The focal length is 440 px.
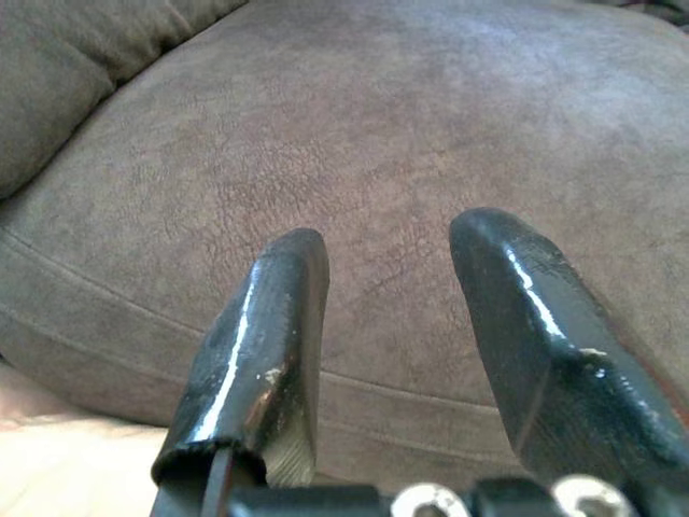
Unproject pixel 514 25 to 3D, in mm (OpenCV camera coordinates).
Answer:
(146, -189, 363)

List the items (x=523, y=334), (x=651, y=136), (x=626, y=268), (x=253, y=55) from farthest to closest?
1. (x=253, y=55)
2. (x=651, y=136)
3. (x=626, y=268)
4. (x=523, y=334)

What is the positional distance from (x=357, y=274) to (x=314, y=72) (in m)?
0.154

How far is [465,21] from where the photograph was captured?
36.2 cm

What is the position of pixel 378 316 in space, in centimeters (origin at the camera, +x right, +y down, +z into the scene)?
(1.8, 3.3, 21.5)

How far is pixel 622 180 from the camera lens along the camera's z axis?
237 mm

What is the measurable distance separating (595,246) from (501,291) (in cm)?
17.7

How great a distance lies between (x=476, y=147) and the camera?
0.248m

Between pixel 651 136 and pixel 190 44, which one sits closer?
pixel 651 136

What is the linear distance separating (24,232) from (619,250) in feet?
1.035

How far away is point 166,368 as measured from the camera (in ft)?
0.790

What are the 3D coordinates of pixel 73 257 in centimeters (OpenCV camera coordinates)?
(-14.4, 0.4, 23.4)

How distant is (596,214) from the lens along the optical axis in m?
0.225

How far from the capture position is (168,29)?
0.337 m

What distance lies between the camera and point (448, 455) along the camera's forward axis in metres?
0.229

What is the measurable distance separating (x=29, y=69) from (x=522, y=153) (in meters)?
0.275

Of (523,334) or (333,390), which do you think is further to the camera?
(333,390)

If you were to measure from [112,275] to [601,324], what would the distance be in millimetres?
234

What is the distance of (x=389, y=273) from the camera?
0.217 meters

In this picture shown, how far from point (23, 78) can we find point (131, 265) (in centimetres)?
11.6

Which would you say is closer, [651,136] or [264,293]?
[264,293]

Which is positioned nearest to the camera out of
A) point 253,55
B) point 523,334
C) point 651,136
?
point 523,334

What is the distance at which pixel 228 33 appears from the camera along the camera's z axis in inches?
13.69
